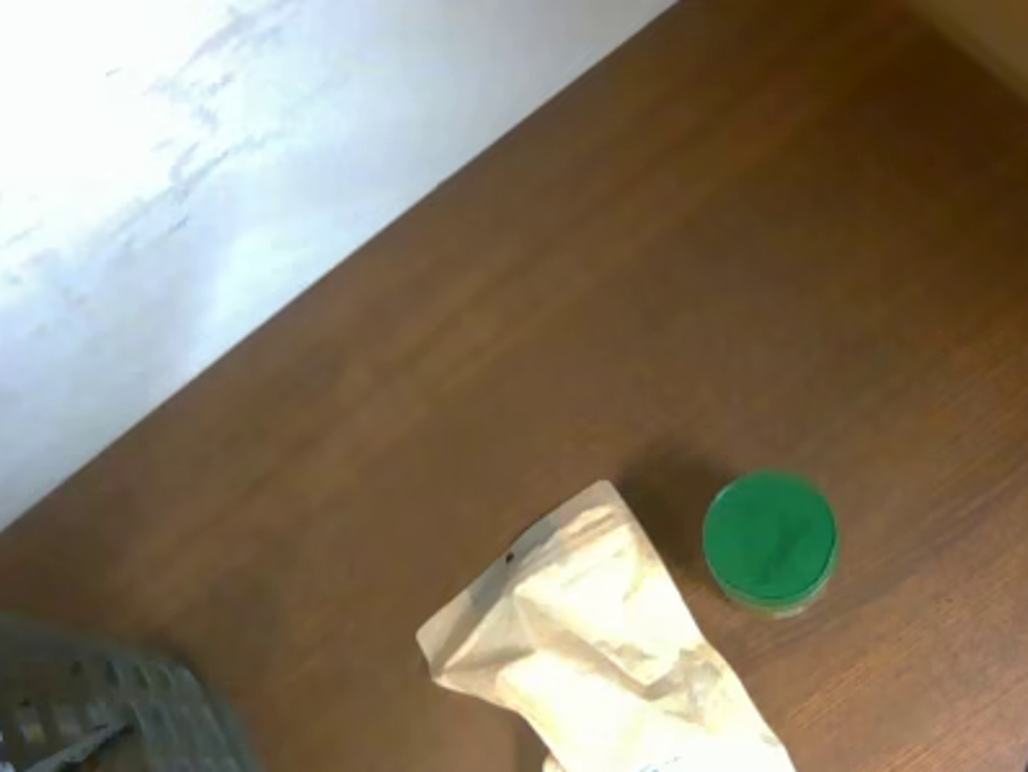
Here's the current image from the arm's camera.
If a pan meant to centre the green-lidded jar went the wrong way, which edge of the view would the green-lidded jar drift toward, left or right?
right

After flipping this image so left swaps with right, is the green-lidded jar on the right or left?
left

